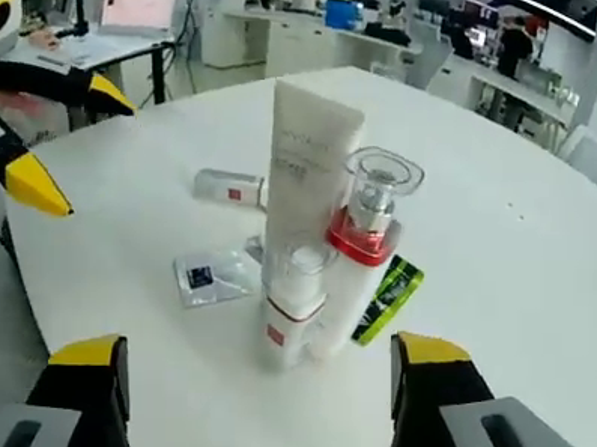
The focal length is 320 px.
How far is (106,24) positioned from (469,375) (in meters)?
1.012

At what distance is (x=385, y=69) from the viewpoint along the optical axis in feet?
7.578

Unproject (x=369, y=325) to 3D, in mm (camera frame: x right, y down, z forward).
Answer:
(65, 93, 274)

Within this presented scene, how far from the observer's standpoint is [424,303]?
30.4 centimetres

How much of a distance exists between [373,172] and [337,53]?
263.4 centimetres

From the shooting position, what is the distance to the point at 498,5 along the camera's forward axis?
3245 mm

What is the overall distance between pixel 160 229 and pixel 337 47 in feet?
8.305

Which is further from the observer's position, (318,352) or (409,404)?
(318,352)

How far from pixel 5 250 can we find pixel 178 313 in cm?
23.5

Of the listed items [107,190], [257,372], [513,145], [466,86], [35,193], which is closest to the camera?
[35,193]

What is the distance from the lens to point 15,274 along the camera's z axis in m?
0.238

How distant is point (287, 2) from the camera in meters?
3.773

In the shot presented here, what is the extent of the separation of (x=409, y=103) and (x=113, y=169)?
0.801m

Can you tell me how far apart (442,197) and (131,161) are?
1.587 ft

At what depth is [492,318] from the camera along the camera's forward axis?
0.294 meters

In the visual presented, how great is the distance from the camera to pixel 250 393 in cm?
21.4

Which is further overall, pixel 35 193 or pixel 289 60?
pixel 289 60

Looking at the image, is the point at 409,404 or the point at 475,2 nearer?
the point at 409,404

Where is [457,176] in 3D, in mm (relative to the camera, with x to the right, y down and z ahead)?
(296, -79, 532)

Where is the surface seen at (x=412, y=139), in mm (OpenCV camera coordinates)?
(246, -173, 629)

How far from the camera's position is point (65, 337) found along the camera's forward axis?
20.8cm

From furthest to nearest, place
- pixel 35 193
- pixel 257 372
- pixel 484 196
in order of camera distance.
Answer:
pixel 484 196, pixel 257 372, pixel 35 193

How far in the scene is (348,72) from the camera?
1046mm
